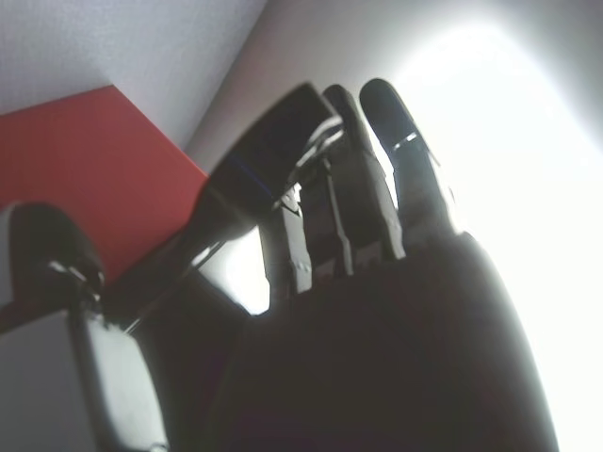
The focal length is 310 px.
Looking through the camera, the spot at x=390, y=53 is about 293 millimeters away.
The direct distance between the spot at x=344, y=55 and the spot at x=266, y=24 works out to 85 millimeters.
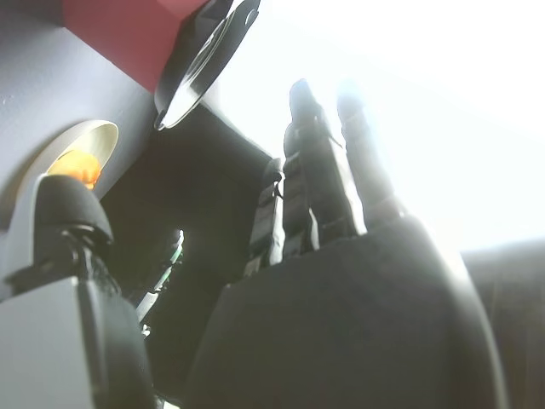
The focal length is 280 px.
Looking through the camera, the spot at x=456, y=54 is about 449 millimeters away.
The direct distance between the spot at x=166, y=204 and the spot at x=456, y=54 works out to 783 millimeters.
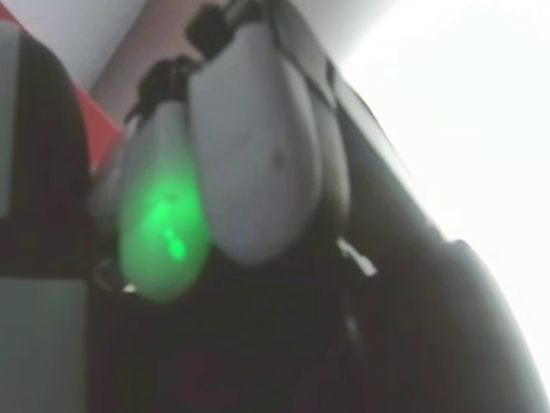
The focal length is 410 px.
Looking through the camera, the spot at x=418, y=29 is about 308 millimeters away.
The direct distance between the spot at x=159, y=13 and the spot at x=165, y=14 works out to 6 millimeters.
